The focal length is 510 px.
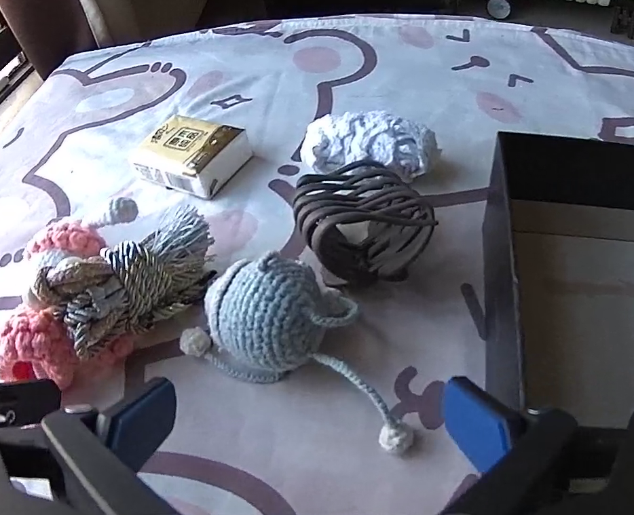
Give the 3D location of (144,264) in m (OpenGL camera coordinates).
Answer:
(-0.086, -0.003, -0.244)

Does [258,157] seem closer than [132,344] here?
No

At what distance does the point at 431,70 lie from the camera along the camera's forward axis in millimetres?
416

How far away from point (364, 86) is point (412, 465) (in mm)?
309

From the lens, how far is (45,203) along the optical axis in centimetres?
35.8

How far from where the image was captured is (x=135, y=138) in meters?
0.40

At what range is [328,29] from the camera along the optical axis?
0.48 meters

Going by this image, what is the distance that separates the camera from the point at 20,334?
0.21 meters

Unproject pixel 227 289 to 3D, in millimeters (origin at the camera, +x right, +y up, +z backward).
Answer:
(-40, -14, -226)

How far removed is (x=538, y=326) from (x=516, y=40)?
32.5cm

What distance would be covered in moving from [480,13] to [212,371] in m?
0.92

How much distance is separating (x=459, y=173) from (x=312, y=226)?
0.13 meters

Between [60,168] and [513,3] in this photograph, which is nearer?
[60,168]

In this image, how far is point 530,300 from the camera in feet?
0.80

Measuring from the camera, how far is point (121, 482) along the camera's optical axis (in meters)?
0.06

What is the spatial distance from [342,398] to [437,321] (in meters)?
0.06

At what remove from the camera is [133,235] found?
0.31 m

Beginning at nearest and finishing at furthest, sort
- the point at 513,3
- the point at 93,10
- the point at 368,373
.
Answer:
the point at 368,373 → the point at 93,10 → the point at 513,3

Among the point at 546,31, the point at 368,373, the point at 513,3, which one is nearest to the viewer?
the point at 368,373

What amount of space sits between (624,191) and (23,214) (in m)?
0.42

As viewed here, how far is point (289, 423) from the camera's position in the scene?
0.22 m

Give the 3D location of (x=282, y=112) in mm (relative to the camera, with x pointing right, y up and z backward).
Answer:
(-28, 116, -392)

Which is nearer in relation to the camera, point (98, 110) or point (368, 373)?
point (368, 373)
